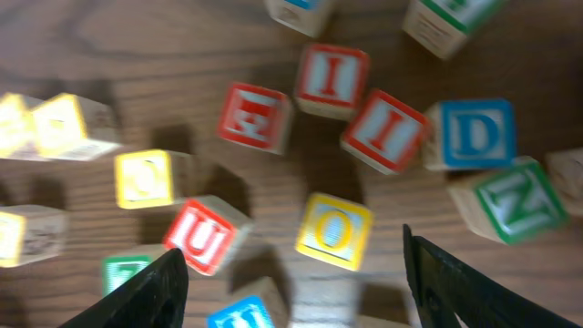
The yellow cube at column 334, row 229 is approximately 3.1 cm in width.
